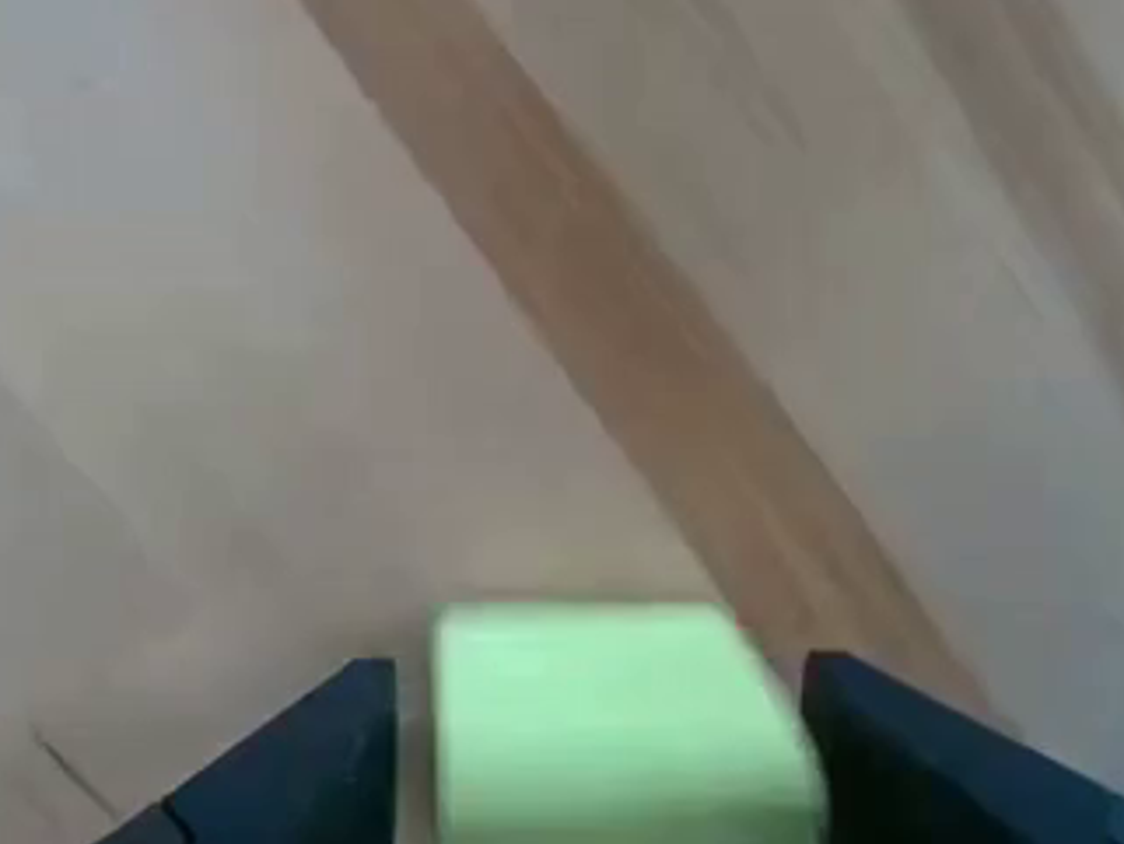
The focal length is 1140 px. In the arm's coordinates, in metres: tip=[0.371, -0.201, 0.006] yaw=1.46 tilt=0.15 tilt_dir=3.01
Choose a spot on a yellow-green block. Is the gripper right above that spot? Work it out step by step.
Yellow-green block: at (618, 821)
Where the gripper would land: (613, 701)
Gap right in the picture ≈ -0.001 m
Gap up in the picture ≈ -0.003 m
Picture right, in the arm's axes = (cos(yaw), sin(yaw)) = (cos(1.46), sin(1.46)) = (0.111, 0.994)
Picture up, in the arm's axes = (-sin(yaw), cos(yaw)) = (-0.994, 0.111)
Move = gap right × picture right + gap up × picture up = -0.001 × (0.111, 0.994) + (-0.003) × (-0.994, 0.111) = (0.003, -0.001) m
New position = tip + move = (0.371, -0.201) + (0.003, -0.001) = (0.374, -0.202) m
Distance to move = √(0.003² + (-0.001)²) = 0.003 m
Lined up (within 0.02 m)? 0.003 < 0.02, so yes
